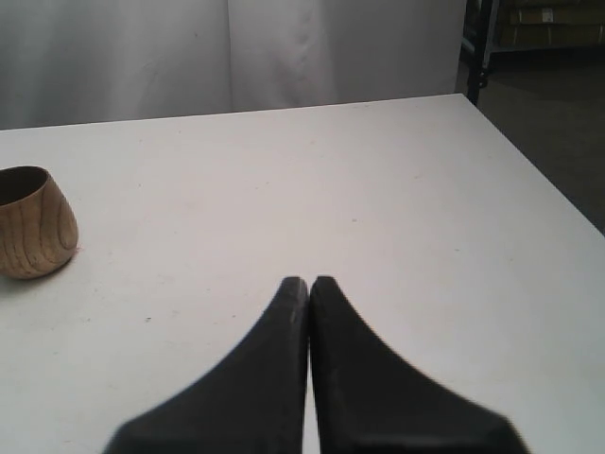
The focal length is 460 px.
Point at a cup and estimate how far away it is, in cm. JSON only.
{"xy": [33, 237], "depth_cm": 37.1}
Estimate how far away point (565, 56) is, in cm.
286.6
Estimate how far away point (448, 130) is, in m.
0.598
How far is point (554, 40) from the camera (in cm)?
273.4
